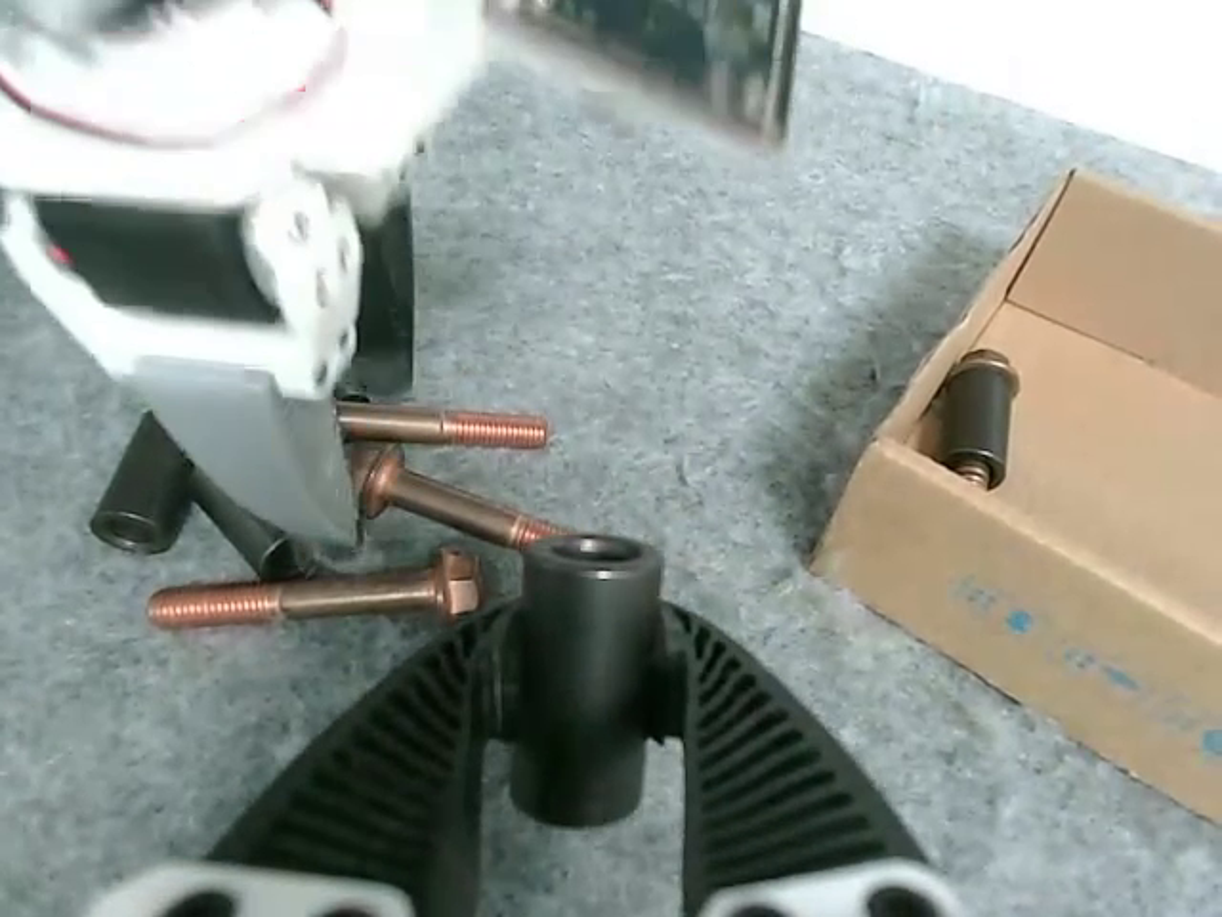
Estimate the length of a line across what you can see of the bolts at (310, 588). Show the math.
True span ≈ 7.2 cm
Edge pixels: (152, 595), (480, 581)
Apparent span = √((480 − 152)² + (595 − 581)²) = 328 px
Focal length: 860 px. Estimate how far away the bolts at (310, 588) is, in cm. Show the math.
Depth = focal length × true span / apparent span = 860 × 7.2 / 328 = 18.9 cm
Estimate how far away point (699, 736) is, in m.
0.10
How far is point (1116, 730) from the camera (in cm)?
18.7
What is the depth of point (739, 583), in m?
0.22
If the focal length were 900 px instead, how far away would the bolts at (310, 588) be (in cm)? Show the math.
Depth = focal length × true span / apparent span = 900 × 7.2 / 328 = 19.8 cm
